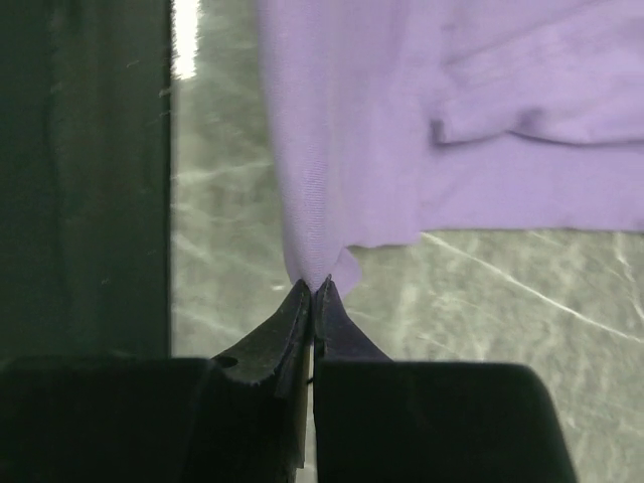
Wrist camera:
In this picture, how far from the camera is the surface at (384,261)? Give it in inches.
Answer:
Its depth is about 11.7 inches.
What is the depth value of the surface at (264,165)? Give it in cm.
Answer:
The surface at (264,165) sits about 26.5 centimeters away.
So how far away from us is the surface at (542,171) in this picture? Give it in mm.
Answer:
It's 298 millimeters away.
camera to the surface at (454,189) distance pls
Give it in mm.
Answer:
It's about 290 millimeters away.
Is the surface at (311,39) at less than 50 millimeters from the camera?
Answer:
no
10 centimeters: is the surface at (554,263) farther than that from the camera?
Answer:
yes
